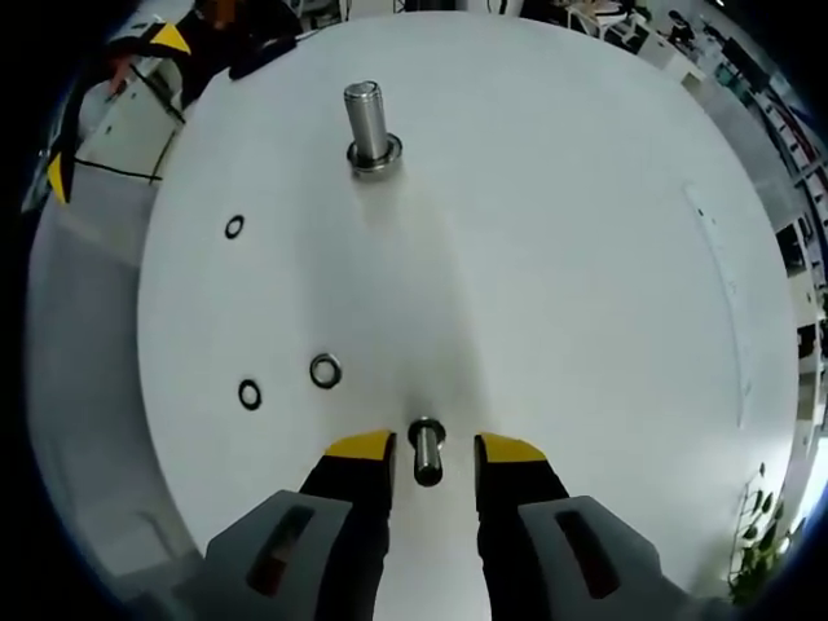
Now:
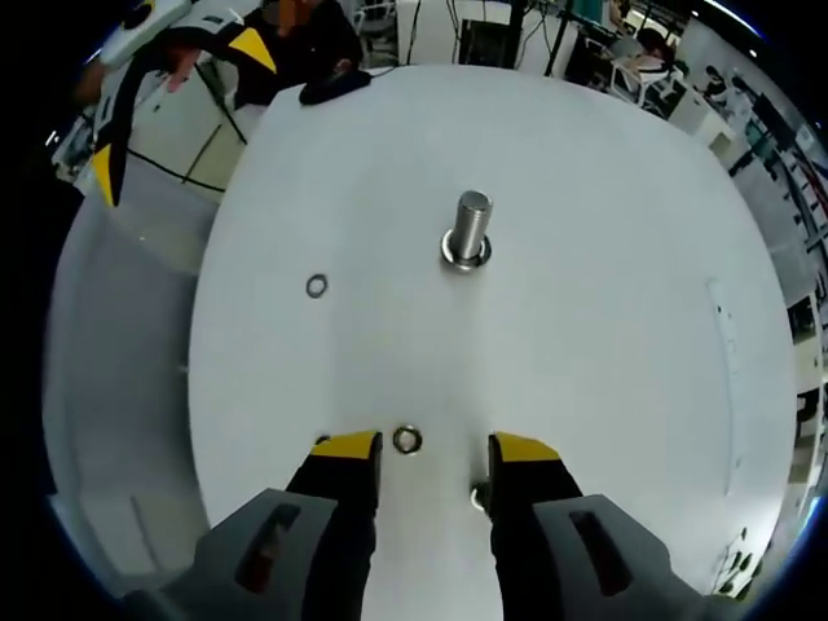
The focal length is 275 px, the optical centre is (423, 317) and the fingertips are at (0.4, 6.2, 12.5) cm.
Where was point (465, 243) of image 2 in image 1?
[367, 141]
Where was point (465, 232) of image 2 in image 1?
[362, 127]
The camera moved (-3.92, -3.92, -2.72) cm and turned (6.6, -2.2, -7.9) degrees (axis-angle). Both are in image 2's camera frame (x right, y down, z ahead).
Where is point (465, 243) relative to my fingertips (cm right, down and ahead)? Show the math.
Match in image 1: (367, 141)
Lens distortion: too large to triangulate
Depth: about 16.7 cm
Right of the camera = (x - centre x) * depth / focal length = (465 - 423) * 16.7 / 275 = 2.6 cm
Down from the camera = (y - centre y) * depth / focal length = (243 - 317) * 16.7 / 275 = -4.5 cm
Offset = (right, down, depth) - fingertips = (2.6, -4.5, 16.7) - (0.4, 6.2, 12.5) = (2.2, -10.7, 4.2) cm
If I closed now, would that point be between the fingertips? no
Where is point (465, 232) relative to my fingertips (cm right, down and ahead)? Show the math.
Match in image 1: (362, 127)
Lens distortion: too large to triangulate
Depth: about 15.6 cm
Right of the camera: about 2.5 cm
Down from the camera: about -5.0 cm
Offset = (right, down, depth) - fingertips = (2.5, -5.0, 15.6) - (0.4, 6.2, 12.5) = (2.1, -11.2, 3.1) cm
If I closed now, would that point be between the fingertips? no
